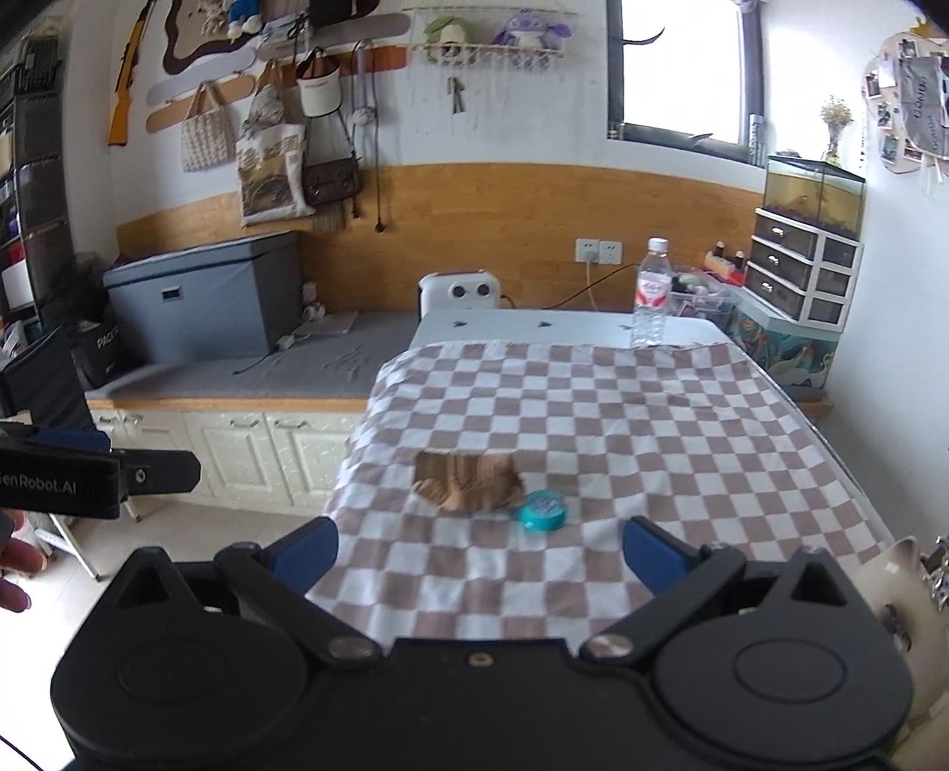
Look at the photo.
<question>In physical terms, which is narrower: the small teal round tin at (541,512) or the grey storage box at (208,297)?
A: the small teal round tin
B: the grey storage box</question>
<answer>A</answer>
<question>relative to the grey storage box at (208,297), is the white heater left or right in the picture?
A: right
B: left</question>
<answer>A</answer>
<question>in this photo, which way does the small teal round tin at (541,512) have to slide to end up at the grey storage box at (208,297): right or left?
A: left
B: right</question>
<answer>A</answer>
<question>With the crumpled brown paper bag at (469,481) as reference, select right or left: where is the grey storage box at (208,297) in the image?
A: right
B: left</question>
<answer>B</answer>
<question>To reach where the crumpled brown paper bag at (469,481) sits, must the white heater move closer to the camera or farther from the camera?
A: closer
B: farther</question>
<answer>A</answer>
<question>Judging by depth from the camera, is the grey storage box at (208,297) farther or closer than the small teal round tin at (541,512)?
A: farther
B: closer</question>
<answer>A</answer>
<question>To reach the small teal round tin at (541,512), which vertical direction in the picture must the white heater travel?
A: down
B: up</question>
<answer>A</answer>
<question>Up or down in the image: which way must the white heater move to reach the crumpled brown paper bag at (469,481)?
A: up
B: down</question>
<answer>B</answer>
